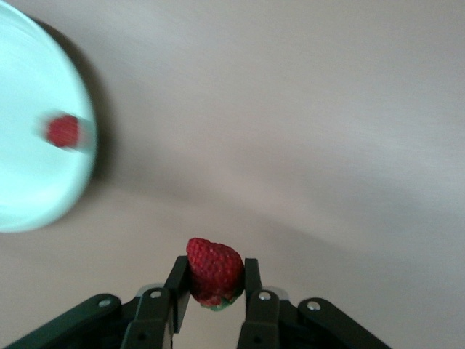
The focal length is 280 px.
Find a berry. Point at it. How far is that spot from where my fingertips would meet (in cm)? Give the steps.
Where the fingertips would meet: pixel (217, 284), depth ~ 16.4 cm
Berry: pixel (215, 270), depth ~ 13.9 cm
Ahead = object depth - fingertip depth = 13.9 - 16.4 = -2.5 cm
Right of the fingertips ~ 0.1 cm
Down from the fingertips ~ -1.6 cm
Total distance = sqrt(ahead**2 + right**2 + down**2) = sqrt((-2.5)**2 + 0.1**2 + (-1.6)**2) = 3.0 cm
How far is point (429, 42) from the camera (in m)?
0.227
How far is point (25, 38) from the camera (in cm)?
23.2
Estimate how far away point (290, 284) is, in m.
0.288
